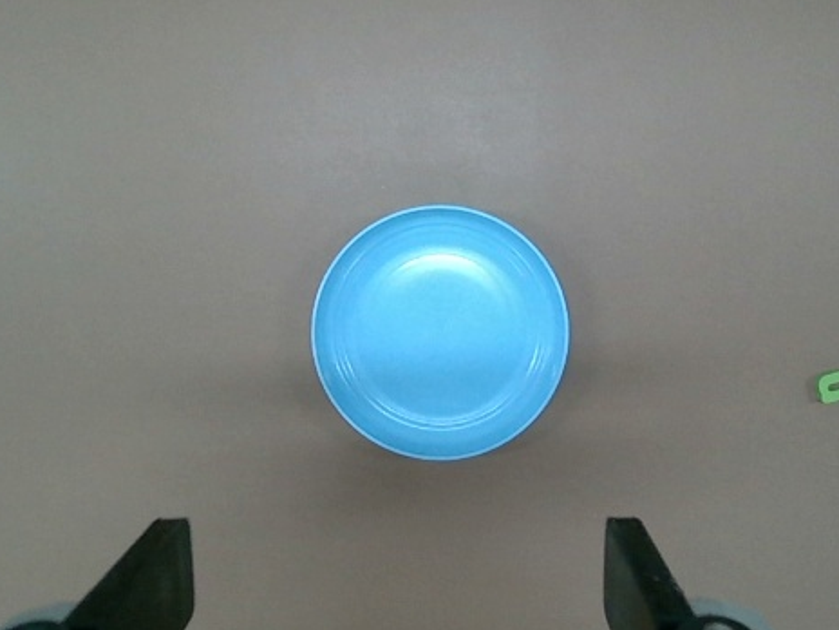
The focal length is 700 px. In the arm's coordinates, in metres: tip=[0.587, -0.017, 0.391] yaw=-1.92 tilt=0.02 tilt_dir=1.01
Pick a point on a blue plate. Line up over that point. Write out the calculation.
Blue plate: pixel (442, 310)
Spot straight below the gripper: (440, 305)
Offset right in the picture ≈ 0.001 m
Offset up in the picture ≈ -0.004 m
Picture right, in the arm's axes = (cos(yaw), sin(yaw)) = (cos(-1.92), sin(-1.92)) = (-0.342, -0.940)
Picture up, in the arm's axes = (-sin(yaw), cos(yaw)) = (0.940, -0.342)
Move = offset right × picture right + offset up × picture up = 0.001 × (-0.342, -0.940) + (-0.004) × (0.940, -0.342) = (-0.004, 0.000) m
Target = tip + move = (0.587, -0.017) + (-0.004, 0.000) = (0.583, -0.017) m
Length of the move = √((-0.004)² + 0.000²) = 0.004 m
Lined up before moving (within 0.02 m)? 0.004 < 0.02, so yes
